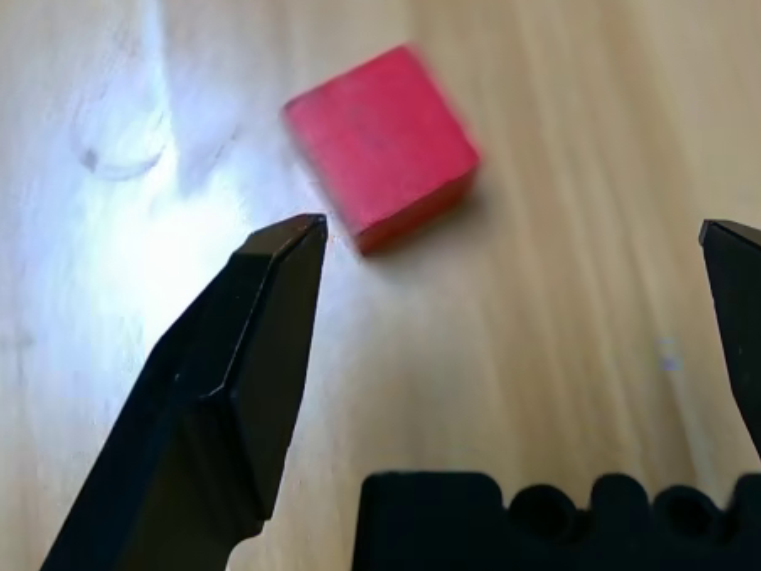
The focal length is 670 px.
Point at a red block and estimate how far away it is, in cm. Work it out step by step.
Pixel: (391, 154)
Edge pixels: (322, 183), (448, 108)
Size in the image = sqrt((448 - 322)^2 + (183 - 108)^2) = 147 px
Actual size: about 3.9 cm
Distance = focal length * actual size / size in the image = 670 * 3.9 / 147 = 17.8 cm
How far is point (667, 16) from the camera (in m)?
0.23
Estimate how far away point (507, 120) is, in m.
0.21
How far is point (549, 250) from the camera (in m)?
0.20
